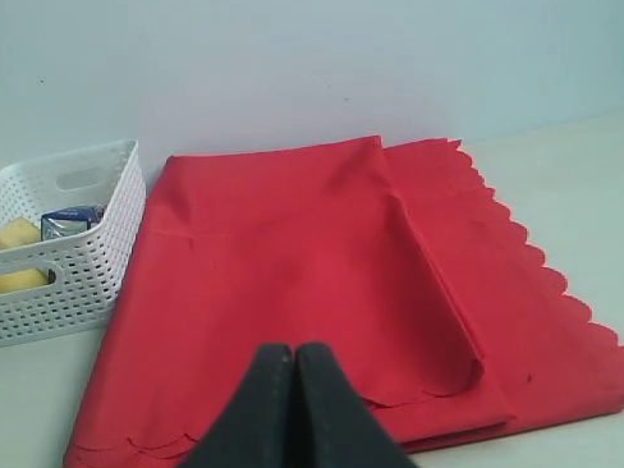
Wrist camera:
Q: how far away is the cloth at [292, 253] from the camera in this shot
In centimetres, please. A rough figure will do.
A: 54 centimetres.
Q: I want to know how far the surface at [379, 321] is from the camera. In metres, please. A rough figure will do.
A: 0.45 metres.
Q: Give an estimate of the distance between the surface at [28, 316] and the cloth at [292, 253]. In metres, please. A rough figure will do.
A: 0.22 metres.
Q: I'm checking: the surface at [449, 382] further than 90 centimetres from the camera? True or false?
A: False.
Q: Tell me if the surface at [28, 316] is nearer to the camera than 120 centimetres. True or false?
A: True.
